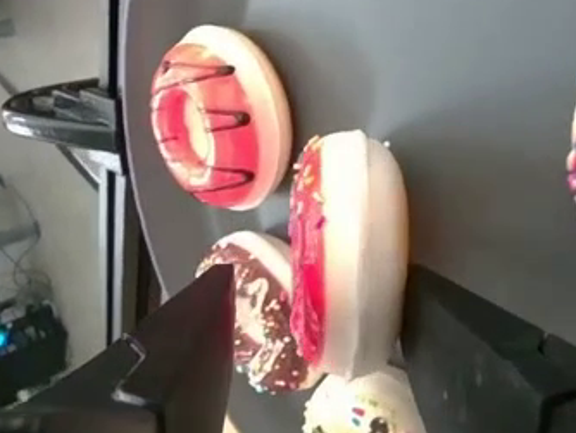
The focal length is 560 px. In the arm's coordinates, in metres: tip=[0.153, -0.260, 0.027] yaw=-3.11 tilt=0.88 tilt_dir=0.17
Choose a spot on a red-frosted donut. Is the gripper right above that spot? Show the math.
Red-frosted donut: pixel (345, 245)
Where the gripper would land: (326, 294)
Error right in the picture ~ 0.003 m
Error up in the picture ~ 0.013 m
Picture right, in the arm's axes = (cos(yaw), sin(yaw)) = (cos(-3.11), sin(-3.11)) = (-1.000, -0.032)
Picture up, in the arm's axes = (-sin(yaw), cos(yaw)) = (0.032, -1.000)
Move = error right * picture right + error up * picture up = 0.003 * (-1.000, -0.032) + 0.013 * (0.032, -1.000) = (-0.003, -0.013) m
Target = tip + move = (0.153, -0.260) + (-0.003, -0.013) = (0.150, -0.273) m
Length of the move = sqrt((-0.003)**2 + (-0.013)**2) = 0.013 m
Lined up (within 0.02 m)? 0.013 < 0.02, so yes
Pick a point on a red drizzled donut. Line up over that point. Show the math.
Red drizzled donut: pixel (221, 116)
Where the gripper would land: (326, 294)
Error right in the picture ~ -0.048 m
Error up in the picture ~ 0.022 m
Picture right, in the arm's axes = (cos(yaw), sin(yaw)) = (cos(-3.11), sin(-3.11)) = (-1.000, -0.032)
Picture up, in the arm's axes = (-sin(yaw), cos(yaw)) = (0.032, -1.000)
Move = error right * picture right + error up * picture up = -0.048 * (-1.000, -0.032) + 0.022 * (0.032, -1.000) = (0.049, -0.020) m
Target = tip + move = (0.153, -0.260) + (0.049, -0.020) = (0.202, -0.280) m
Length of the move = sqrt(0.049**2 + (-0.020)**2) = 0.053 m
Lined up before moving (within 0.02 m)? 0.053 >= 0.02, so no
